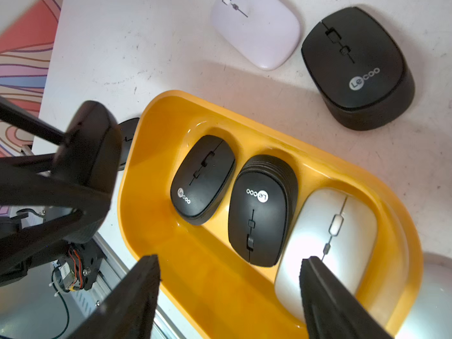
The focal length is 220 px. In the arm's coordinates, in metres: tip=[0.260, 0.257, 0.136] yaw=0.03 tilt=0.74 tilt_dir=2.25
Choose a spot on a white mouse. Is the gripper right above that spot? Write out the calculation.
White mouse: at (255, 22)
Spot straight below the gripper: (294, 221)
Gap right in the picture: about -0.036 m
Gap up in the picture: about 0.182 m
Picture right, in the arm's axes = (cos(yaw), sin(yaw)) = (cos(0.03), sin(0.03)) = (1.000, 0.030)
Picture up, in the arm's axes = (-sin(yaw), cos(yaw)) = (-0.030, 1.000)
Move = gap right * picture right + gap up * picture up = -0.036 * (1.000, 0.030) + 0.182 * (-0.030, 1.000) = (-0.041, 0.181) m
Goal = tip + move = (0.260, 0.257) + (-0.041, 0.181) = (0.219, 0.438) m
Length of the move = sqrt((-0.041)^2 + 0.181^2) = 0.186 m
Lined up (within 0.02 m)? 0.186 >= 0.02, so no
